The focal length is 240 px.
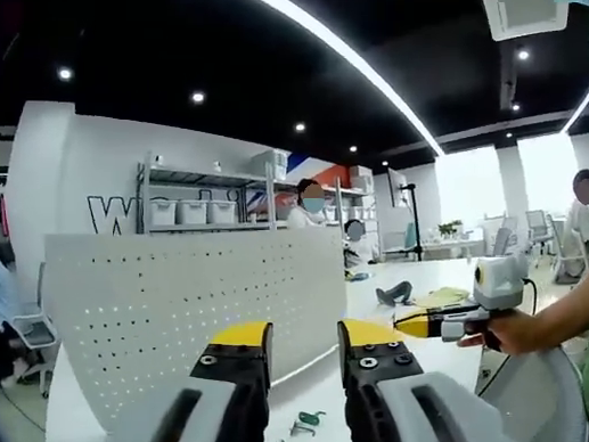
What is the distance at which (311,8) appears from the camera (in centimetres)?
150.8

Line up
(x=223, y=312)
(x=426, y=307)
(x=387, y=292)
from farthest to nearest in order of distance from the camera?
(x=387, y=292)
(x=426, y=307)
(x=223, y=312)

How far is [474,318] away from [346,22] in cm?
249.1

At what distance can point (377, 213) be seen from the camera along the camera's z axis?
5551 millimetres

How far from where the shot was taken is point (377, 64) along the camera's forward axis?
7.588 ft

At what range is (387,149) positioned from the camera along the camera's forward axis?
16.687 feet

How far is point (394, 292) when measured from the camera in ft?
3.341

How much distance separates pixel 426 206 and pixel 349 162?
2.167 m

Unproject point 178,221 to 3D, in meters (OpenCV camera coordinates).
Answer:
(-1.166, 0.016, 2.222)

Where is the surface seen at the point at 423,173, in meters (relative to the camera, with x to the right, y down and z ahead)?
(3.165, -1.135, 5.244)

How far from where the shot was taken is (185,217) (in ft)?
7.128

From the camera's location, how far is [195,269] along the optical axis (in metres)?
0.391

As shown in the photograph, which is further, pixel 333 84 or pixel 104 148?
pixel 333 84

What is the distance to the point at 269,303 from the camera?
1.637 feet

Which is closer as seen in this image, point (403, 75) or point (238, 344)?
point (238, 344)

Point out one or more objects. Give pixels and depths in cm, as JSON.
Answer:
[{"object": "plate", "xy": [193, 294], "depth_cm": 38.2}]

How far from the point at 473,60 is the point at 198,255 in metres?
3.563

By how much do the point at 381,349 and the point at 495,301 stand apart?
0.251 m
